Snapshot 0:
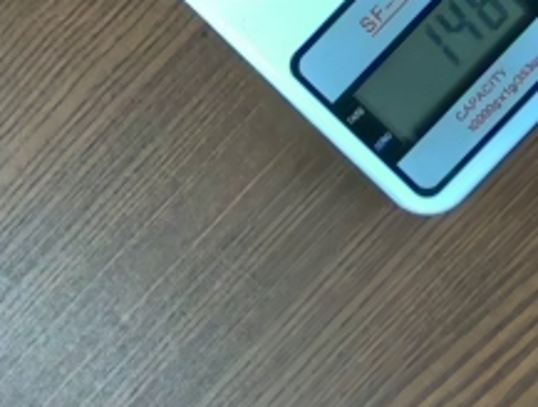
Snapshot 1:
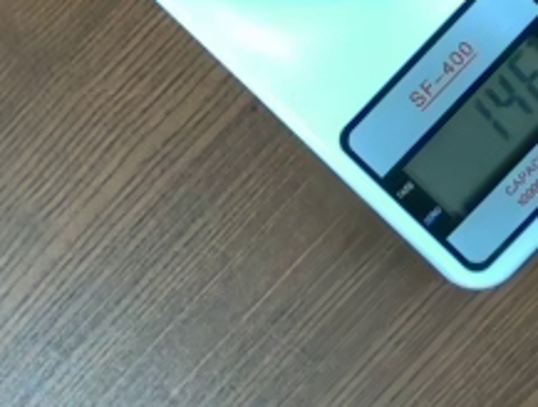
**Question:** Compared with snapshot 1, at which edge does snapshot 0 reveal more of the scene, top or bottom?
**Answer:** Bottom

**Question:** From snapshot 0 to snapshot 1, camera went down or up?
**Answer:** Up

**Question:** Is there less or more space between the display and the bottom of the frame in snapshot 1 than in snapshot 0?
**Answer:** Less

